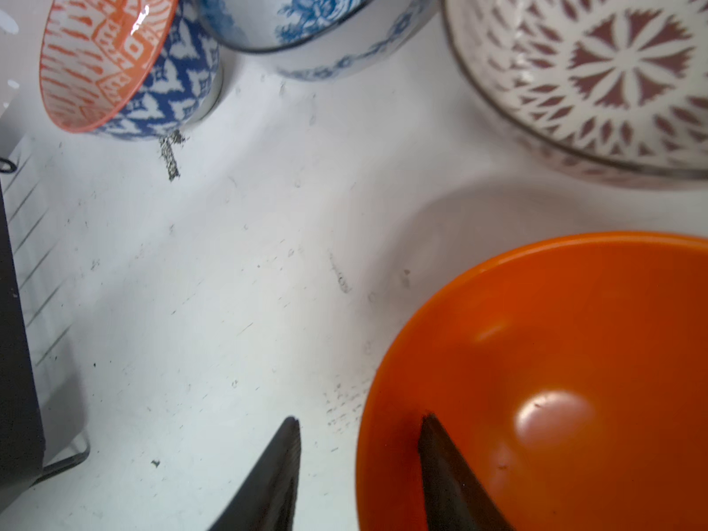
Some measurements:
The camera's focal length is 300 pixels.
- Between the spot at pixel 318,124 and the spot at pixel 351,428, what's closest to the camera?
- The spot at pixel 351,428 is the nearer one.
- Between the spot at pixel 296,123 and the spot at pixel 72,265, what's closest to the camera?
- The spot at pixel 296,123 is the nearer one.
- Between the spot at pixel 100,359 and the spot at pixel 289,164, what's closest to the camera?
- The spot at pixel 289,164 is the nearer one.
- I'd like to know the distance between the spot at pixel 72,265 and the spot at pixel 318,124.
- 23.4 centimetres or so.
